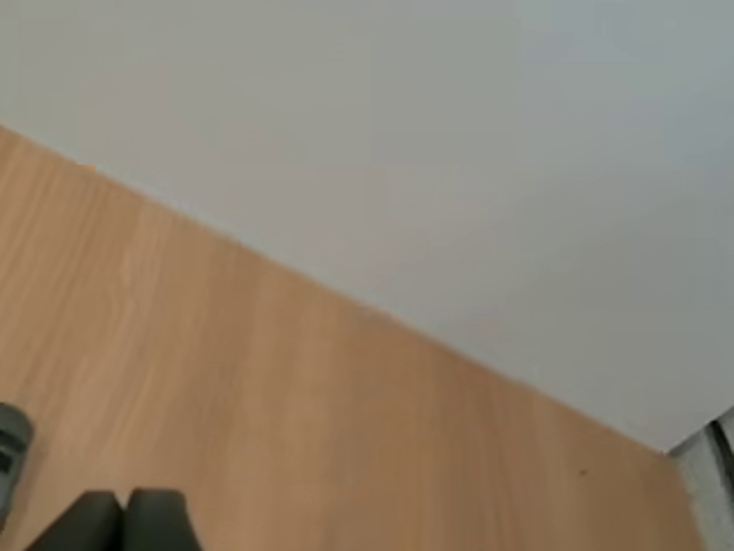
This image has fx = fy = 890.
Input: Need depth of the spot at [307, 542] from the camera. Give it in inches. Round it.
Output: 17 in
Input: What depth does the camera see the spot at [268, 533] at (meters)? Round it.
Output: 0.42 m
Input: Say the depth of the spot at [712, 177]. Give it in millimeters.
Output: 521 mm
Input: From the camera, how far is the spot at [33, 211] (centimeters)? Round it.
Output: 47 cm
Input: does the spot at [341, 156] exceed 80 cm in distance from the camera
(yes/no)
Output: no
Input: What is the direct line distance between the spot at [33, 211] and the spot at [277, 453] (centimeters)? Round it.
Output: 19 cm
